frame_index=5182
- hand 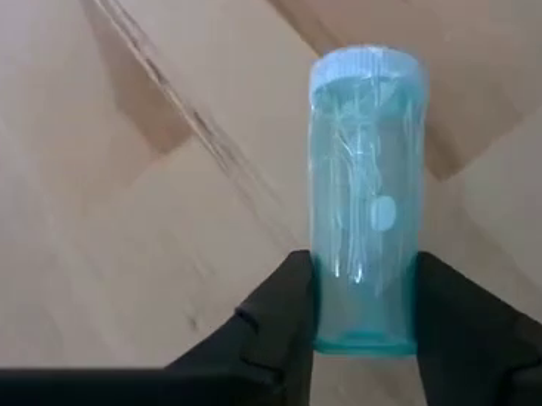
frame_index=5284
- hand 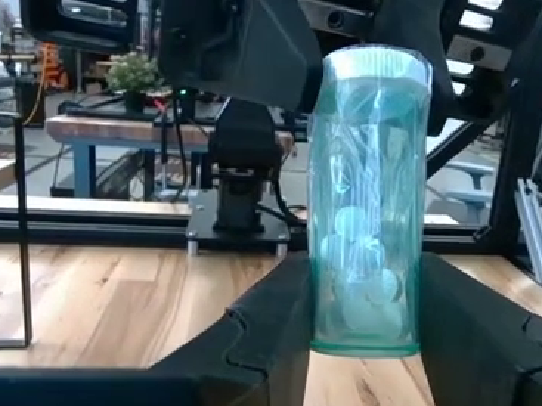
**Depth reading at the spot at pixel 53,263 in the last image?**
547 mm.

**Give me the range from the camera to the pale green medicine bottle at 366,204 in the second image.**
98 mm.

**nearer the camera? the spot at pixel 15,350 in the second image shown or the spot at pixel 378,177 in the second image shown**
The spot at pixel 378,177 in the second image shown.

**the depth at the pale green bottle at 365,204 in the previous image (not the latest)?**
99 mm.

